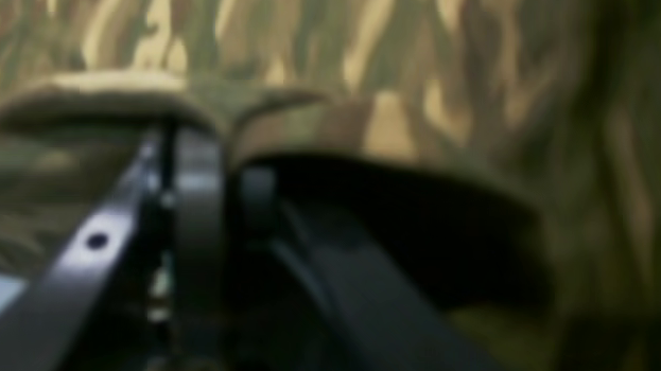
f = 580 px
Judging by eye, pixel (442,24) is 24.9 centimetres from the camera.
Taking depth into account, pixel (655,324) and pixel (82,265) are 15.8 centimetres apart.
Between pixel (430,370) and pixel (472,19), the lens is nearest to pixel (430,370).
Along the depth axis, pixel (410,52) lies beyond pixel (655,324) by 7.3 centimetres.
